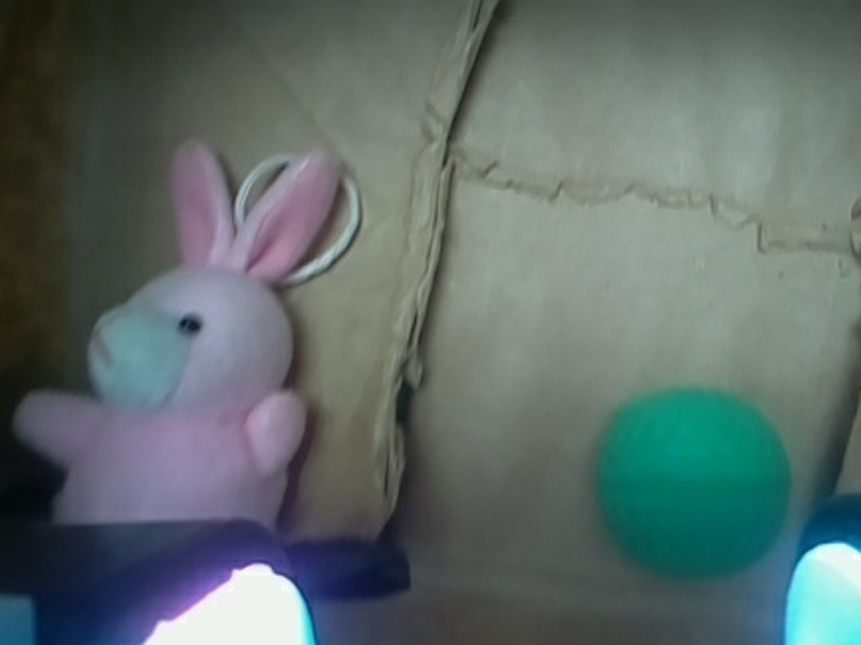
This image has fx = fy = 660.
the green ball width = 3.6 centimeters.
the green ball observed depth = 12.0 centimeters.
